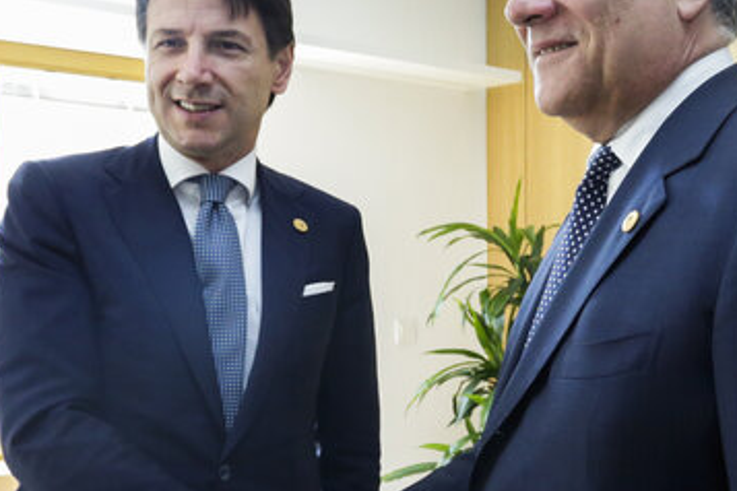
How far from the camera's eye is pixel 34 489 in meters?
1.30

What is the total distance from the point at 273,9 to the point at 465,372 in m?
2.30

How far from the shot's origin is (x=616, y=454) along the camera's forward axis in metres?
0.93

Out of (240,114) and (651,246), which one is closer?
(651,246)

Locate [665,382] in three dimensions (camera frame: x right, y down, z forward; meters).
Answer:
(0.26, 0.12, 0.92)

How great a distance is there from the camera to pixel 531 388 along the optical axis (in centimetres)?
102

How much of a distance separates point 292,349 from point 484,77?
3.75 m

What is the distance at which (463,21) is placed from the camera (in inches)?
208

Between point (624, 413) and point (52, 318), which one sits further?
point (52, 318)

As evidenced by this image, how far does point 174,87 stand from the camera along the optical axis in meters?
1.44

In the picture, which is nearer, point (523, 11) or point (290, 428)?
point (523, 11)

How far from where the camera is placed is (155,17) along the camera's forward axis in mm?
1487

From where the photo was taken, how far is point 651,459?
92 centimetres

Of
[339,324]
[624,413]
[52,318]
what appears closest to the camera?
[624,413]

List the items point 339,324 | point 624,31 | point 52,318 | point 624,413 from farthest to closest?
point 339,324 > point 52,318 > point 624,31 > point 624,413

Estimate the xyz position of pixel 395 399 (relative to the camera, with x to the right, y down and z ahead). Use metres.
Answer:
(0.13, 0.74, 4.90)

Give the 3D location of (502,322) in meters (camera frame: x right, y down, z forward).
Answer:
(0.47, 0.28, 3.67)

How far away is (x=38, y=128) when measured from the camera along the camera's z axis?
3.94 metres

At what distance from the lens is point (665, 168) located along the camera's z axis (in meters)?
1.01

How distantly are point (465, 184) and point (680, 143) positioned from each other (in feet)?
14.1

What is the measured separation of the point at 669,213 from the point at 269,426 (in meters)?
0.63

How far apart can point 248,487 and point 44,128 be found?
2.93 m

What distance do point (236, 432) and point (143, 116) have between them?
3.13 metres
